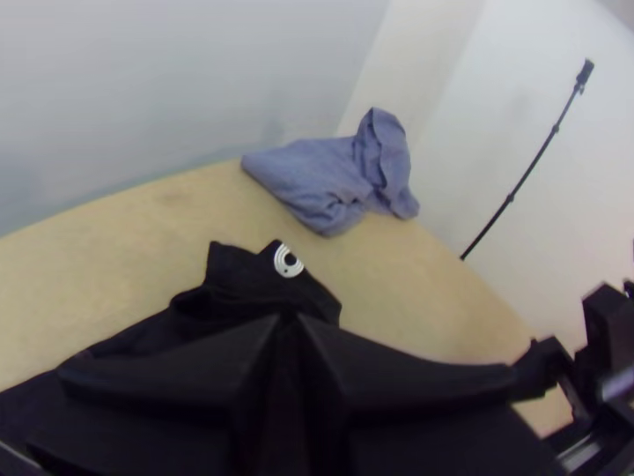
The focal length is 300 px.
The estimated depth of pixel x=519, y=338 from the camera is 37 cm.
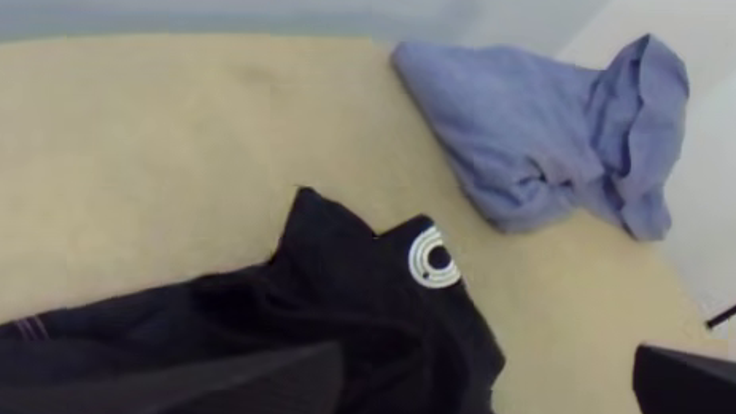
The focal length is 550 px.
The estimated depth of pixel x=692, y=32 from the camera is 94 cm.
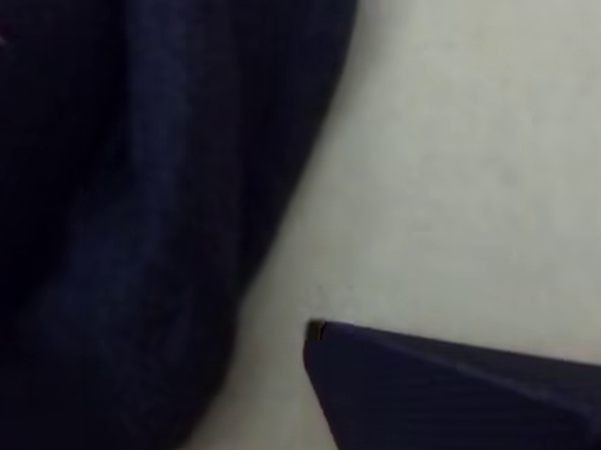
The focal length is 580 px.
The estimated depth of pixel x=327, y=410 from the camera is 10 cm.
